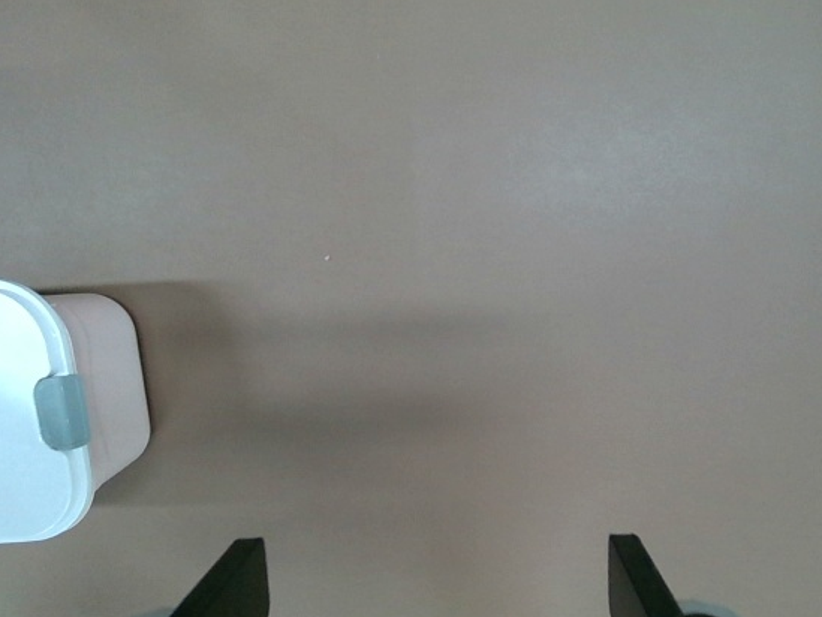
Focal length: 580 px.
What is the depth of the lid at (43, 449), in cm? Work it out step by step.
Real size ~ 21.9 cm
Endpoints: (43, 300), (43, 538)
Apparent size = 538 - 300 = 238 px
Distance = focal length * real size / apparent size = 580 * 21.9 / 238 = 53.4 cm
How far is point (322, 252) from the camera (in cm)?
61.9
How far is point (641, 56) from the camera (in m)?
0.562
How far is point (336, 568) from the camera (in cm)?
68.7
